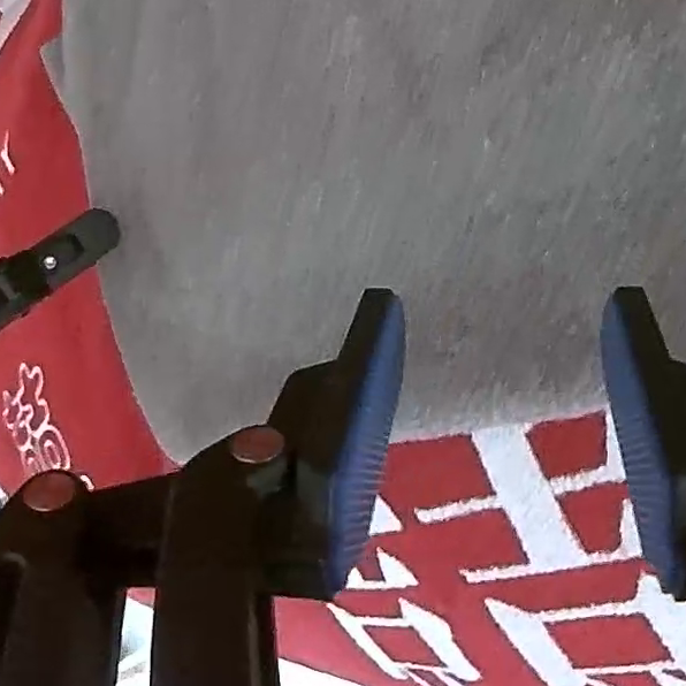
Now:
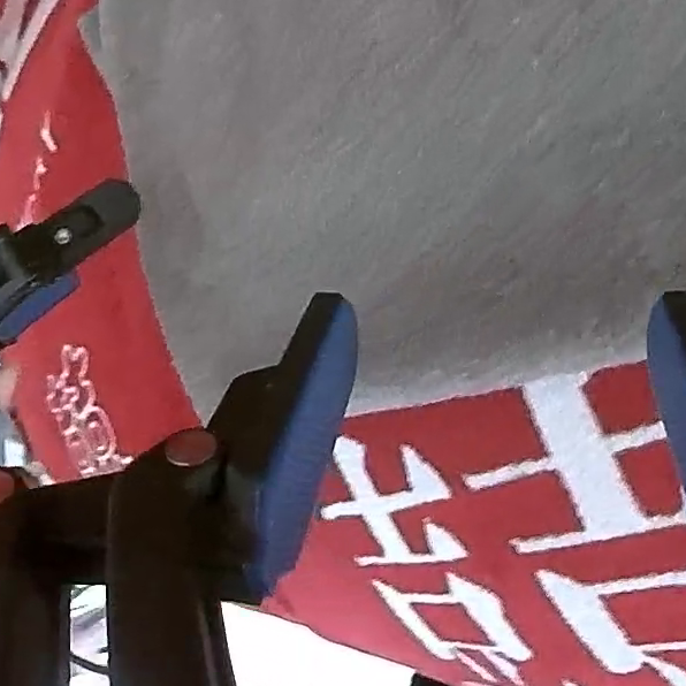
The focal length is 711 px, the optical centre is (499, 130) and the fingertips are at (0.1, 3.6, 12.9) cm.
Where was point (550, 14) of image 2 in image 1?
[504, 95]
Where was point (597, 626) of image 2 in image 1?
[542, 650]
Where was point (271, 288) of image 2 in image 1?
[235, 327]
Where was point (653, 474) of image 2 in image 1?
[592, 514]
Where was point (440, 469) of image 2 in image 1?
[392, 503]
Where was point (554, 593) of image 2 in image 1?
[501, 619]
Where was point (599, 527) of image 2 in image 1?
[543, 561]
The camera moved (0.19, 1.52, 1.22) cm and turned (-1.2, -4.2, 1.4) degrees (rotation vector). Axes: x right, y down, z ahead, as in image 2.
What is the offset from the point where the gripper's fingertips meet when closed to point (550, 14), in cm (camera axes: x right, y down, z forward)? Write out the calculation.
Match in image 1: (504, 95)
Lens distortion: small
With the camera's turn undone = (504, 95) rotated by (1.2, 4.2, -1.4) degrees = (555, 79)
Disparity in y = 79 − 14 = 65 px
Pixels from centre = 79 − 130 = -51 px
Depth = (focal length × move down − pixels from centre × move ahead) ÷ disparity = (711 × 1.52 − (-51) × 1.22) ÷ 65 = (1080.72 − (-62.22)) ÷ 65 = 1142.94 ÷ 65 = 17.6 cm
Right of the camera = (x − centre x) × depth ÷ focal length = (550 − 499) × 17.6 ÷ 711 = 1.3 cm
Down from the camera = (y − centre y) × depth ÷ focal length = (14 − 130) × 17.6 ÷ 711 = -2.9 cm
Offset = (right, down, depth) − fingertips = (1.3, -2.9, 17.6) − (0.1, 3.6, 12.9) = (1.2, -6.5, 4.7) cm
Between the fingers? no
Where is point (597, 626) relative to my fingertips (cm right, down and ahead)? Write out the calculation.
Match in image 1: (542, 650)
Lens distortion: too large to triangulate
Depth ≈ 18.7 cm
Right of the camera ≈ 3.2 cm
Down from the camera ≈ 16.1 cm
Offset = (right, down, depth) − fingertips = (3.2, 16.1, 18.7) − (0.1, 3.6, 12.9) = (3.1, 12.5, 5.8) cm
Between the fingers? no
